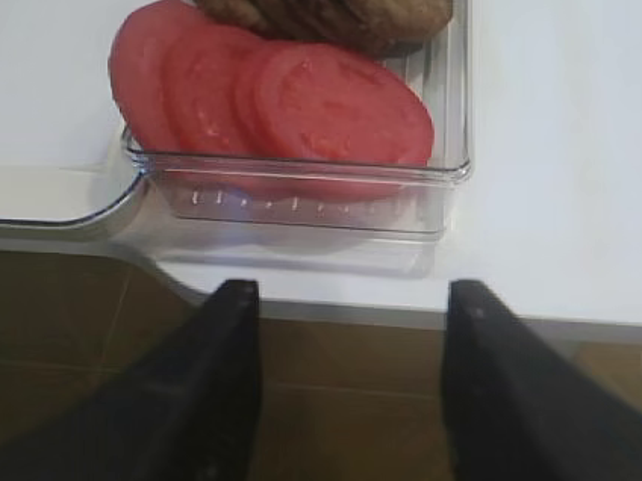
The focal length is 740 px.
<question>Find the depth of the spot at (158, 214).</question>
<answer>I'd say 31.8 cm.</answer>
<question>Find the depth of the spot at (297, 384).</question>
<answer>I'd say 113.0 cm.</answer>
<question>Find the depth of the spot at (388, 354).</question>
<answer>I'd say 114.3 cm.</answer>
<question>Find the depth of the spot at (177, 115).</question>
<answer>I'd say 28.5 cm.</answer>
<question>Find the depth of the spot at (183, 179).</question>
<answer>I'd say 28.6 cm.</answer>
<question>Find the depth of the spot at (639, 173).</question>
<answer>I'd say 32.1 cm.</answer>
